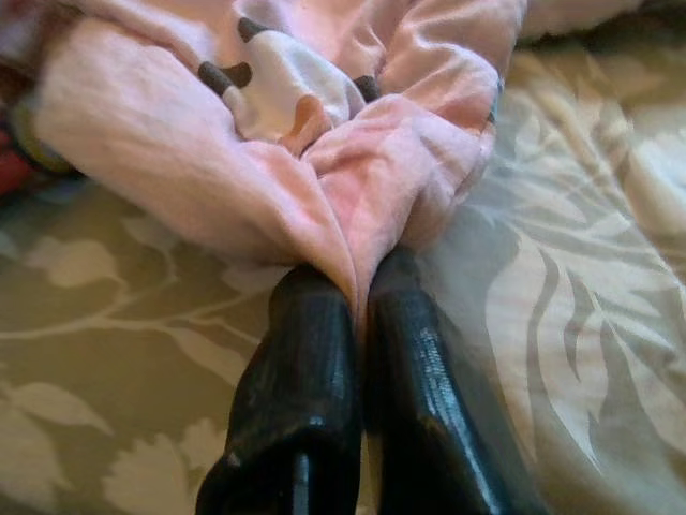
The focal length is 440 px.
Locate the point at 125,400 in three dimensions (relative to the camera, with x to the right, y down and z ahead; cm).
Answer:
(-7.9, 5.5, 15.9)

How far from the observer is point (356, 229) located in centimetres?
8.3

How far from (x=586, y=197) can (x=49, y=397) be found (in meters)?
0.235

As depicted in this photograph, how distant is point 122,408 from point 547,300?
163 millimetres

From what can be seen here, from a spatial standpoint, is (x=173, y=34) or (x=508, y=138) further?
(x=508, y=138)

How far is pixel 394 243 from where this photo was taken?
0.085m

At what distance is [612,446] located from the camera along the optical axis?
0.456 feet

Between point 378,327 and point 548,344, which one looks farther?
point 548,344

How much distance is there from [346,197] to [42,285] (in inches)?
5.75

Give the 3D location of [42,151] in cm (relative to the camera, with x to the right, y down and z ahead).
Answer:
(-12.8, -4.3, 18.5)

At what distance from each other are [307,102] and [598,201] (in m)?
0.139

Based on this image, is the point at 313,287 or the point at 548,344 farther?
the point at 548,344

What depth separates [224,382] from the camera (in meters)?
0.154

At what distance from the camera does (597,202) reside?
0.187 m

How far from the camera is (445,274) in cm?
16.4

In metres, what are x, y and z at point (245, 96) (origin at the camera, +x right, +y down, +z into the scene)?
(-0.031, -0.051, 0.141)

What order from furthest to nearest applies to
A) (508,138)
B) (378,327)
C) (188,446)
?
(508,138), (188,446), (378,327)

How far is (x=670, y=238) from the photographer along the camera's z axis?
17.8 cm

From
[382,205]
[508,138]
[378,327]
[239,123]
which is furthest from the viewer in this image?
[508,138]

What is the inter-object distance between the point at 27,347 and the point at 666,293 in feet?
0.810

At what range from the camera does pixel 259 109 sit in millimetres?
137

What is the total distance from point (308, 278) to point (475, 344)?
0.098 m

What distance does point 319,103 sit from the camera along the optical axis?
0.130 metres
